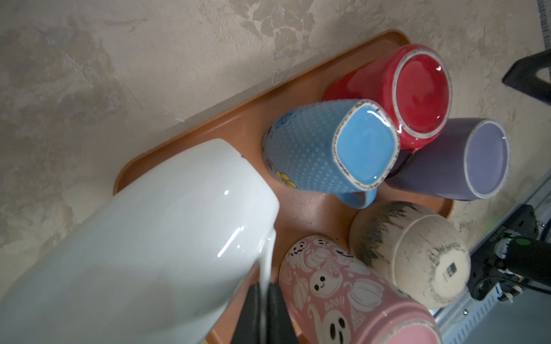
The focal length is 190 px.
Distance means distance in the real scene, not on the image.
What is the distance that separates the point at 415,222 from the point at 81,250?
24.7 cm

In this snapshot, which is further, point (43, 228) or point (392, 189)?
point (392, 189)

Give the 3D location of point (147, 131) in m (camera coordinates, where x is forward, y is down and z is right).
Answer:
(0.176, -0.037, -0.122)

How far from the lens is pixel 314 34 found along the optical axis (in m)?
0.226

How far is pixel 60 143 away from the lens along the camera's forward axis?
0.507ft

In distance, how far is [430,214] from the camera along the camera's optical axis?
20.9cm

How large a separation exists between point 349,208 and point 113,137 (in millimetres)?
270

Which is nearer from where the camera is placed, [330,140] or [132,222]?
[132,222]

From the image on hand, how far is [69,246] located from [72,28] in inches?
7.43

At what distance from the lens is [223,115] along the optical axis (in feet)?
0.633

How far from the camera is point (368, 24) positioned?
0.251 meters

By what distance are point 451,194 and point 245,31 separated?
0.888 feet

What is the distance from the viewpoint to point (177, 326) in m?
0.071

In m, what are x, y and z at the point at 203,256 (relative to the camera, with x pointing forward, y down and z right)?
(0.077, 0.032, -0.029)

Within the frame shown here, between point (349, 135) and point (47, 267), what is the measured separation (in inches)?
5.96

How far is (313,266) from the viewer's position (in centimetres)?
19.4

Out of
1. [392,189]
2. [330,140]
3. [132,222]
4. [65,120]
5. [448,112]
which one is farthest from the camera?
[392,189]

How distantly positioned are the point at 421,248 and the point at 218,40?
0.270 metres

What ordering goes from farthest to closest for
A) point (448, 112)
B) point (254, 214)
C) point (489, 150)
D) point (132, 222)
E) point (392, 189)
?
point (392, 189)
point (489, 150)
point (448, 112)
point (254, 214)
point (132, 222)

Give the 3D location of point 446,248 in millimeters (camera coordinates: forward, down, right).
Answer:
(187, 65, 154)

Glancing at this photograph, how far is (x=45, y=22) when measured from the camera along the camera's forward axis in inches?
5.67

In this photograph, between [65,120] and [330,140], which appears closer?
[330,140]

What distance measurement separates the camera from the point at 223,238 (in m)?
0.081
